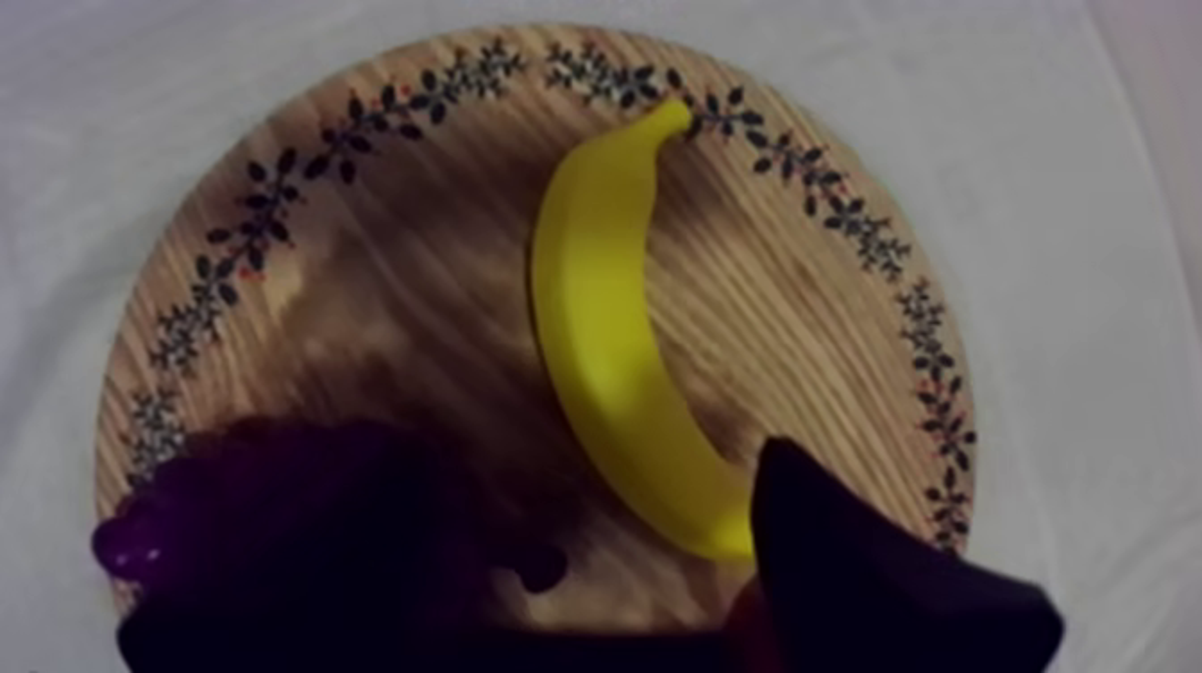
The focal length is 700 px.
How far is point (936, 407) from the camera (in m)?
0.241
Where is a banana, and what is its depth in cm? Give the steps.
Pixel: (648, 450)
Edge pixels: (600, 137), (662, 533)
Span in pixels = √((662 - 600)² + (533 - 137)²) = 401 px
Physical span ≈ 11.7 cm
Depth = focal length · physical span / span in pixels = 700 · 11.7 / 401 = 20.4 cm
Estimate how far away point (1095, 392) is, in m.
0.286
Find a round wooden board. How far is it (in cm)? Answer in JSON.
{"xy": [331, 299], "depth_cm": 19.2}
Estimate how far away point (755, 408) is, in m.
0.230
